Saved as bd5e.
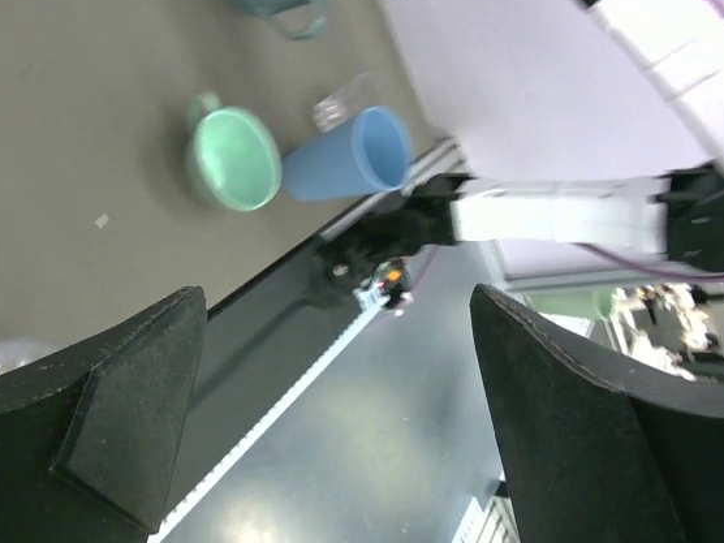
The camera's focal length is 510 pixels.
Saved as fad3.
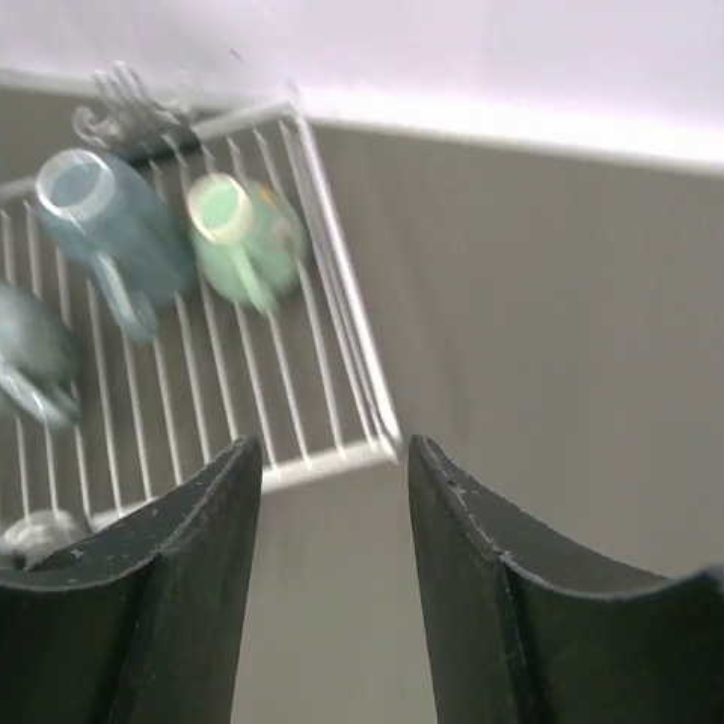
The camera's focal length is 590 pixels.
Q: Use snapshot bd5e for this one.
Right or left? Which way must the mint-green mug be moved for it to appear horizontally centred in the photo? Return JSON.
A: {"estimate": "right"}
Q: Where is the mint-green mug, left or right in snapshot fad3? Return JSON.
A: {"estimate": "left"}
